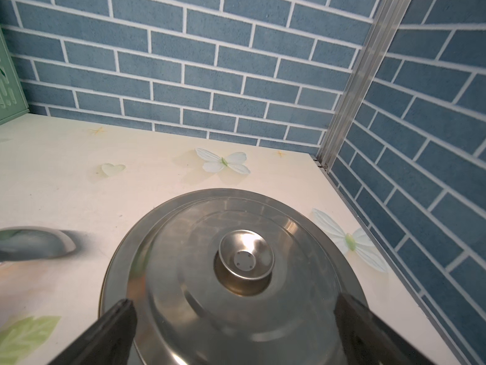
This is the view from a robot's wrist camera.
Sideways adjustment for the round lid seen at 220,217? 1.4 cm left
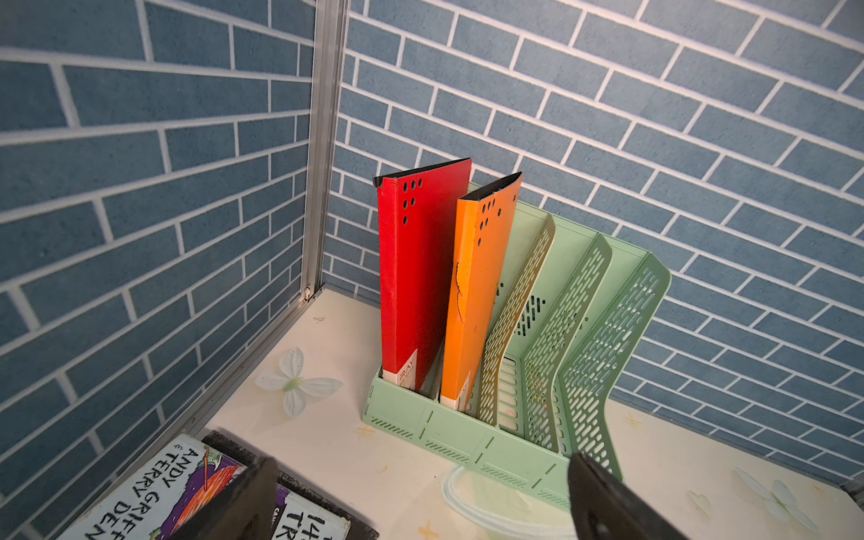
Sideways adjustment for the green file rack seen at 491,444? 8.6 cm right
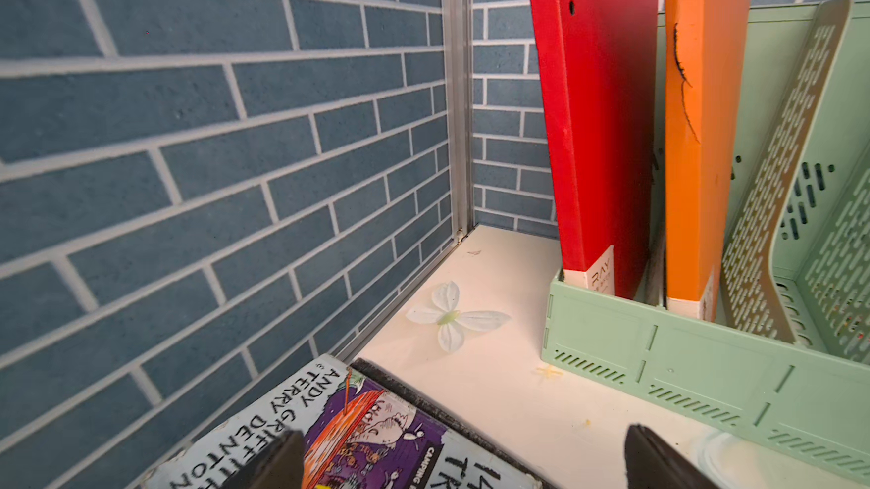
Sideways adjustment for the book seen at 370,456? 6.0 cm left
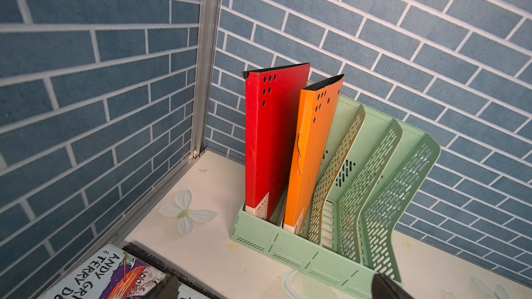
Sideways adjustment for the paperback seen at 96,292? 23.4 cm left
